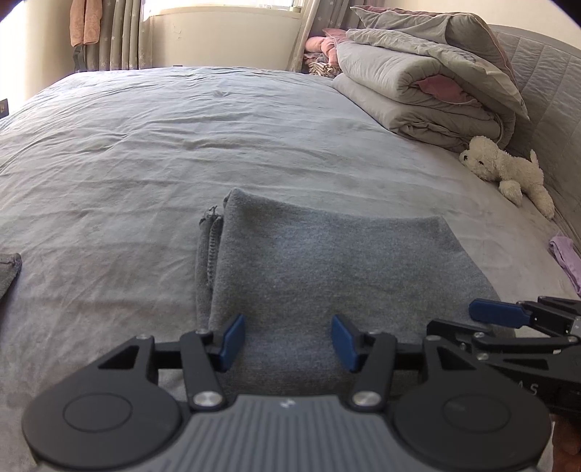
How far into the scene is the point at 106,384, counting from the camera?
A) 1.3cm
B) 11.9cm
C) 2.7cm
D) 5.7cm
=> D) 5.7cm
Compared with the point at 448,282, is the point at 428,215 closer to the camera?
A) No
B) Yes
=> A) No
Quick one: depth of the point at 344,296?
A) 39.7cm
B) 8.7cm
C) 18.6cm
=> C) 18.6cm
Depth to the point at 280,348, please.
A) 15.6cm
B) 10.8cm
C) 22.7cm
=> A) 15.6cm
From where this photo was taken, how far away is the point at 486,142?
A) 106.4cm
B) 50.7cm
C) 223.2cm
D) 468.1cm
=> B) 50.7cm
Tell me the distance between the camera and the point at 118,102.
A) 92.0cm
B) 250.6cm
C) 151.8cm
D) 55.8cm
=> D) 55.8cm
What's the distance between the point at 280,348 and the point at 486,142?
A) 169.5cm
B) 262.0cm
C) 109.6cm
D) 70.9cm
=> D) 70.9cm
